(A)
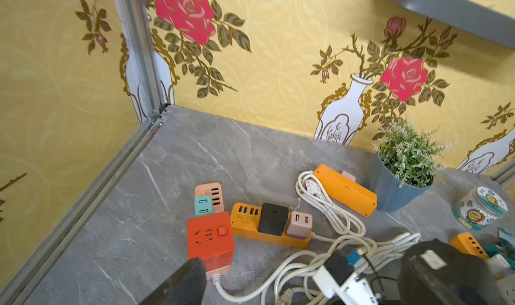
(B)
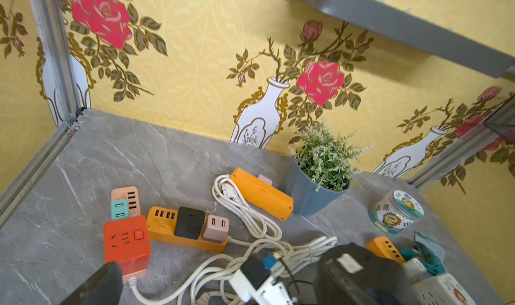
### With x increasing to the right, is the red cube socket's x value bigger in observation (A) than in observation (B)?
Yes.

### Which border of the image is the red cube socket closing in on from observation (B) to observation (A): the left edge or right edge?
Right edge.

